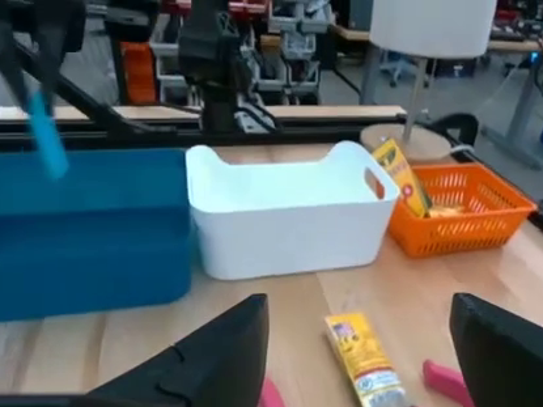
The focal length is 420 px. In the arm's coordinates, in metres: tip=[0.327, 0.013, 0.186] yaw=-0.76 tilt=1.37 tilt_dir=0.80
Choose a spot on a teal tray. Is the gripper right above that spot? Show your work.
Teal tray: at (29, 242)
Spot straight below the gripper: below the image
Gap right in the image ≈ -0.288 m
Gap up in the image ≈ 0.265 m
Image right, in the arm's axes = (cos(yaw), sin(yaw)) = (cos(-0.76), sin(-0.76)) = (0.725, -0.689)
Image up, in the arm's axes = (-sin(yaw), cos(yaw)) = (0.689, 0.725)
Move = gap right * image right + gap up * image up = -0.288 * (0.725, -0.689) + 0.265 * (0.689, 0.725) = (-0.026, 0.391) m
New position = tip + move = (0.327, 0.013) + (-0.026, 0.391) = (0.301, 0.404) m
Length of the move = sqrt((-0.026)^2 + 0.391^2) = 0.392 m
Lined up (within 0.02 m)? 0.392 >= 0.02, so no
